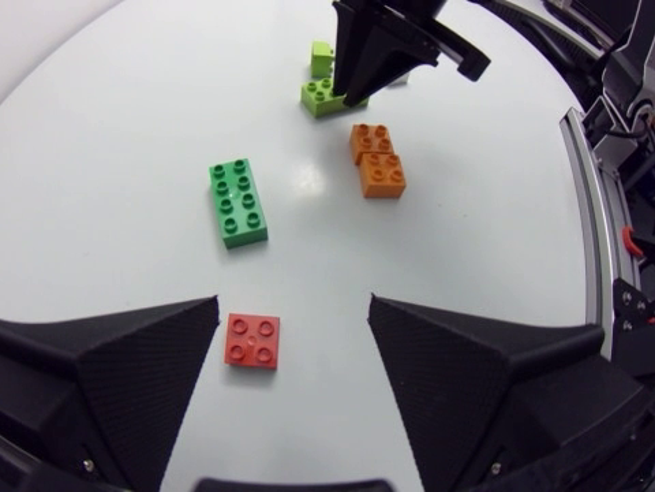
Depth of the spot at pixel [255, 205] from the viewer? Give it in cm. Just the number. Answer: 21.1
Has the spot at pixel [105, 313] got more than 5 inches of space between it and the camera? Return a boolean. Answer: True
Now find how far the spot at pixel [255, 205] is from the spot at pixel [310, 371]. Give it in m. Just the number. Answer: 0.118
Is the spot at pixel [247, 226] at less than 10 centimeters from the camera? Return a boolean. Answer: False
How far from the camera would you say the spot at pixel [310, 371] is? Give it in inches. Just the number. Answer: 7.4
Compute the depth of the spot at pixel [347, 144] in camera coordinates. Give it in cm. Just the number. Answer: 26.9
